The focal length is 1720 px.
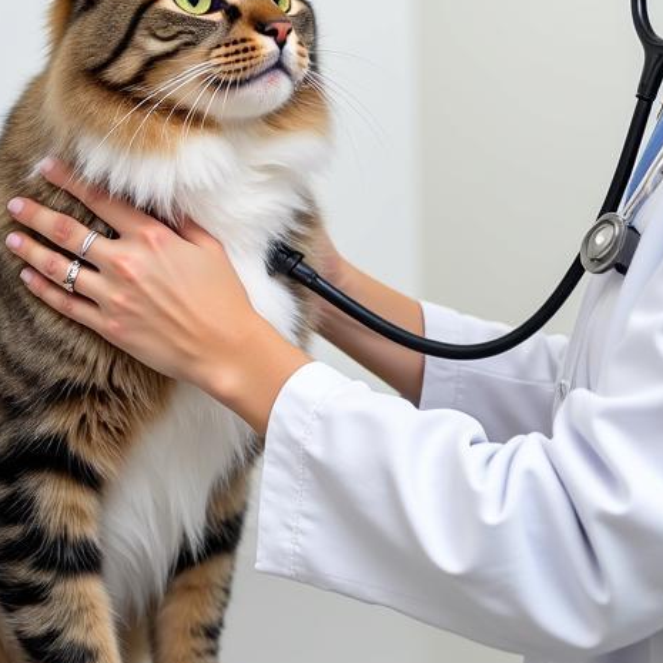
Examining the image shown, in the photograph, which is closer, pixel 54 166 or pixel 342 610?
pixel 54 166

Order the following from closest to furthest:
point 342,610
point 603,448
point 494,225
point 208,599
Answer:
point 603,448 → point 208,599 → point 342,610 → point 494,225

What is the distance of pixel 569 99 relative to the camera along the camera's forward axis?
134 inches

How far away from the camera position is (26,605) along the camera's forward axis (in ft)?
4.38

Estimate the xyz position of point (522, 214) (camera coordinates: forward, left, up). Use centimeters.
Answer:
(352, -39, 24)

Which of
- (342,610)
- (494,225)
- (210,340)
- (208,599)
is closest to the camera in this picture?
(210,340)

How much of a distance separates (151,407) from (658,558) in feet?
1.53

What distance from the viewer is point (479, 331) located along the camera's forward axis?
5.43 feet

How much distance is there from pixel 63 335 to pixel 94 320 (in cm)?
5

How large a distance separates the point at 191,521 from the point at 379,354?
28cm

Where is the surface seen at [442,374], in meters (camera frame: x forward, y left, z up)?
(1.58, -0.10, -0.04)

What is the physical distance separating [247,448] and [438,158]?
2.25 metres

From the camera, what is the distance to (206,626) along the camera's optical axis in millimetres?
1480

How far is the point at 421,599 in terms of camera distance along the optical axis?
113cm

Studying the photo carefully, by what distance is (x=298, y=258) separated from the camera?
142 centimetres

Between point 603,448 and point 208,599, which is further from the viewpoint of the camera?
point 208,599

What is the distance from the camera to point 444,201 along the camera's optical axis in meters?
3.63

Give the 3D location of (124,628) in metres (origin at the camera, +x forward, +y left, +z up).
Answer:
(1.52, 0.18, -0.26)

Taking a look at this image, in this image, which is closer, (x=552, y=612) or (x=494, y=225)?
(x=552, y=612)

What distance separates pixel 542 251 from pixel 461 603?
246 cm

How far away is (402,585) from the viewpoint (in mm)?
1136

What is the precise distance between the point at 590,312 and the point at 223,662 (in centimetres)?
66

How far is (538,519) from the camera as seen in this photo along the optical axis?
107cm
